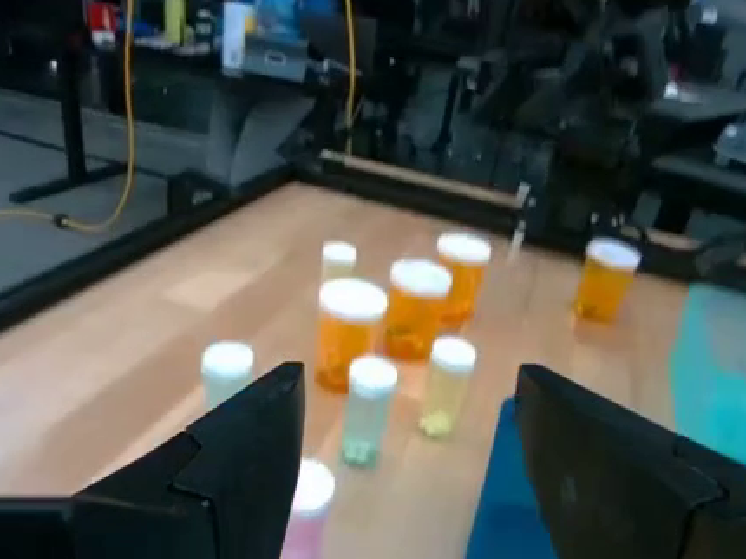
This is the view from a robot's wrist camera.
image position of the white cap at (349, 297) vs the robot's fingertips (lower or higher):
higher
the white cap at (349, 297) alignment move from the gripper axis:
0.018 m left, 0.069 m down
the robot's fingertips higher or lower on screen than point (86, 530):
higher
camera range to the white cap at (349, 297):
0.360 m
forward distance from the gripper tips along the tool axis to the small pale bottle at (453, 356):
0.195 m
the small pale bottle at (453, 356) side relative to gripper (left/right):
right
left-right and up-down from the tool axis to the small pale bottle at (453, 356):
0.042 m right, 0.088 m down
